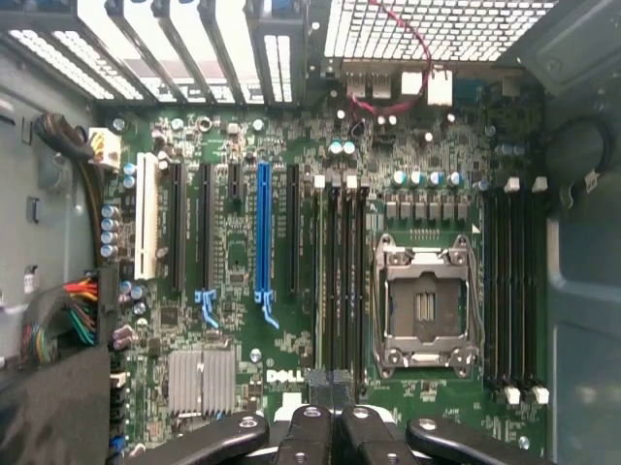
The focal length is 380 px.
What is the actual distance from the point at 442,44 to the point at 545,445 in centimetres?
28.9

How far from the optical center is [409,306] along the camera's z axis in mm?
275

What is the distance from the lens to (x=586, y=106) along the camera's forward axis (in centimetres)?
23.8

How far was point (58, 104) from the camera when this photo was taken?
23.5 centimetres

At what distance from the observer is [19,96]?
0.665 ft

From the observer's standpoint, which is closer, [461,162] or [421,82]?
[421,82]

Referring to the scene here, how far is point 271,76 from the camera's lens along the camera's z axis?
0.23m

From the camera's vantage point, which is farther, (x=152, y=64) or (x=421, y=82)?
(x=421, y=82)

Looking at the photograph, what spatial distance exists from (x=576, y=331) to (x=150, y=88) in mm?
325

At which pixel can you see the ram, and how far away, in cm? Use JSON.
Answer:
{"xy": [318, 282], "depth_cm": 27.4}

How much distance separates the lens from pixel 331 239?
0.28 m

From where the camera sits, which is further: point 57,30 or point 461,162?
point 461,162

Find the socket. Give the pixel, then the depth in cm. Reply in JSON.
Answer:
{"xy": [424, 304], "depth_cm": 27.6}

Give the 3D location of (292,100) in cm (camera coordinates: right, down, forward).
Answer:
(-1.2, -9.5, 26.5)

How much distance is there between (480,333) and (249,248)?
17.8 cm

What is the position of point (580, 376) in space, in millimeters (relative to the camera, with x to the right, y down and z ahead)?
(178, 92, 248)

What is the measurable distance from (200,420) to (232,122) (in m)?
0.22

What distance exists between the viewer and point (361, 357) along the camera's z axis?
0.890ft

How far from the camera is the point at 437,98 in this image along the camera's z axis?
0.832 feet
